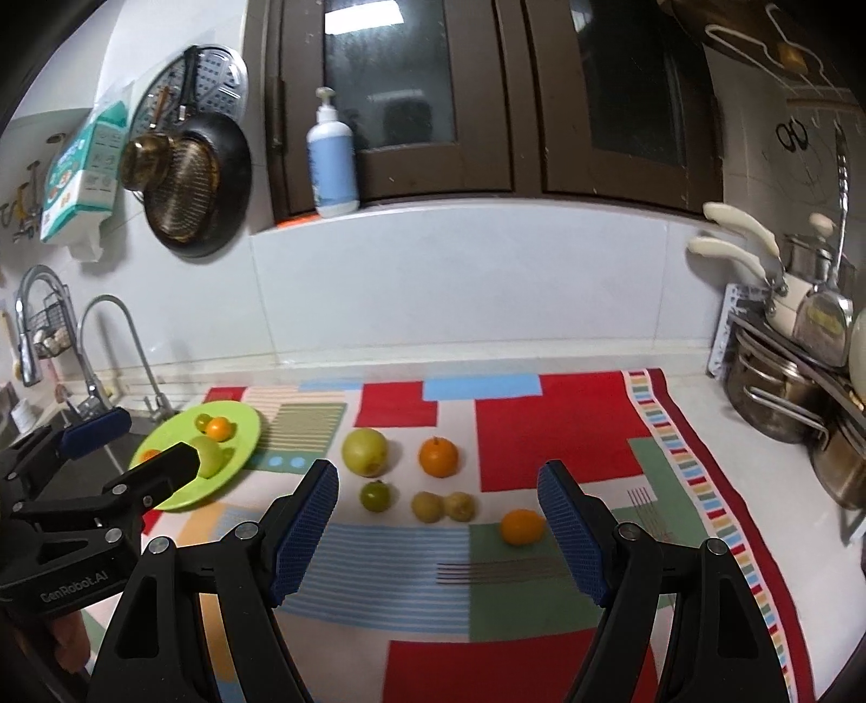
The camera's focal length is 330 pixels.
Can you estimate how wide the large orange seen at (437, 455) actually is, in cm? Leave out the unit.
3.9

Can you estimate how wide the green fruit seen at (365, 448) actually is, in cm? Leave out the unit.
4.6

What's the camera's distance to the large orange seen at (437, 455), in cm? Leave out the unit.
31.5

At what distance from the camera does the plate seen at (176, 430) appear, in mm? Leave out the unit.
386

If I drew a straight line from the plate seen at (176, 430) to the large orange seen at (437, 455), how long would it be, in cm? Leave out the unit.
40.2

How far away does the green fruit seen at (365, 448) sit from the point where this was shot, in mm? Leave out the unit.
314

